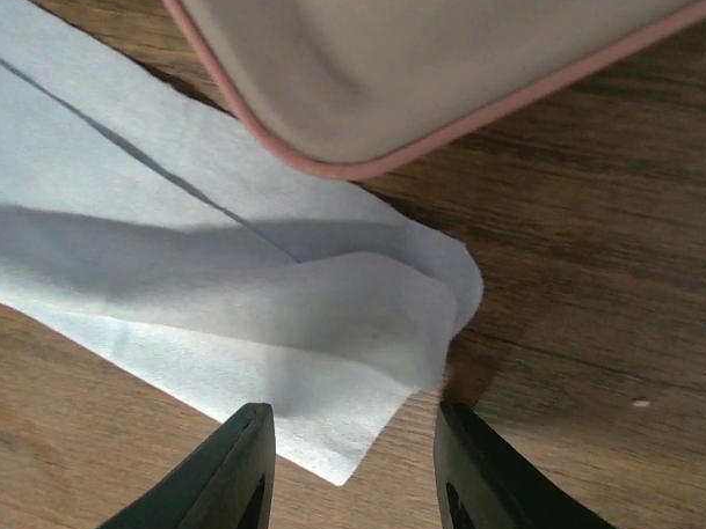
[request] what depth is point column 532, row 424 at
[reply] ~9.3 cm
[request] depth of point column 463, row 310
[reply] ~8.3 cm
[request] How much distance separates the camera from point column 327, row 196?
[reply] ~7.8 cm
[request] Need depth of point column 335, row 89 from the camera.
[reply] ~6.4 cm
